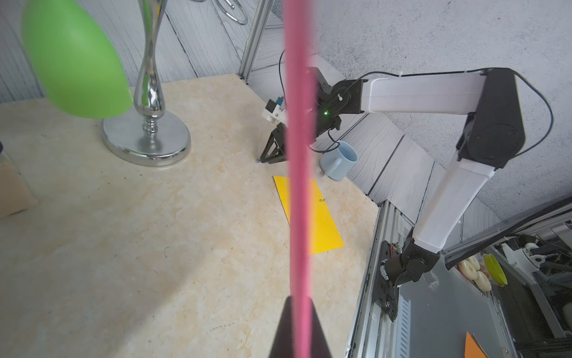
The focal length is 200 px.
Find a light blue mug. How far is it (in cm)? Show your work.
Pixel: (338, 160)
Endpoints: (328, 152), (349, 170)
Apparent span = √((349 − 328)² + (170 − 152)²) = 28 px
True span ≈ 8.7 cm
Distance = focal length × true span ÷ apparent span = 200 × 8.7 ÷ 28 = 62.1 cm
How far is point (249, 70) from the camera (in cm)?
74.7
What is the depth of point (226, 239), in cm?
37.4
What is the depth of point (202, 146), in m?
0.468
